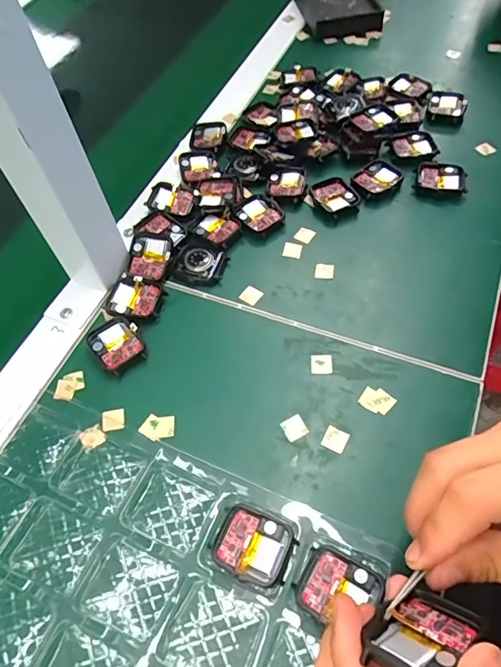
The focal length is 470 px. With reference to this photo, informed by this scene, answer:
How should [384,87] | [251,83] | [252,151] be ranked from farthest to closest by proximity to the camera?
[251,83]
[384,87]
[252,151]

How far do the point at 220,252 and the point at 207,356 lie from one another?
0.333 ft

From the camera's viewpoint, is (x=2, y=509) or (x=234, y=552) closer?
(x=234, y=552)

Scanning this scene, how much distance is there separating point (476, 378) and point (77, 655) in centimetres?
30.9

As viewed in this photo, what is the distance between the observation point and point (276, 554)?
0.273m

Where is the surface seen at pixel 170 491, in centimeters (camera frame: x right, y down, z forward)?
(-5.2, 10.4, 30.6)

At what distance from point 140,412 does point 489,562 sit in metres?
0.233

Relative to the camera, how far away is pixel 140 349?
1.184 feet

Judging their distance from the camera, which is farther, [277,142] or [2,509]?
[277,142]

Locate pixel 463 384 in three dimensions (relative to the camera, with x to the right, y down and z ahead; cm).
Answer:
(15.3, 3.7, 33.7)

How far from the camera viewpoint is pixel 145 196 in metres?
0.453

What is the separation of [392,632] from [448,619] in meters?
0.024

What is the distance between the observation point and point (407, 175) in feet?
1.477

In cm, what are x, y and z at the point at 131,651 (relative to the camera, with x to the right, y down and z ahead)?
(-6.6, 17.7, 26.0)

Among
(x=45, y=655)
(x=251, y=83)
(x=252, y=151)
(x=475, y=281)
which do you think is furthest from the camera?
(x=251, y=83)

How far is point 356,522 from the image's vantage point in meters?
0.290

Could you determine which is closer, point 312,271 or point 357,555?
point 357,555

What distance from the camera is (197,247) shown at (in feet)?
1.354

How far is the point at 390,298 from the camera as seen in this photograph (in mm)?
388

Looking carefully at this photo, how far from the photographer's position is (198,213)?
43.4 cm

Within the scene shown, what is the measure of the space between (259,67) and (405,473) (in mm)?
678

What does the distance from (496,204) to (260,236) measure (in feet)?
0.733

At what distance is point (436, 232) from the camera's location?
0.420 meters
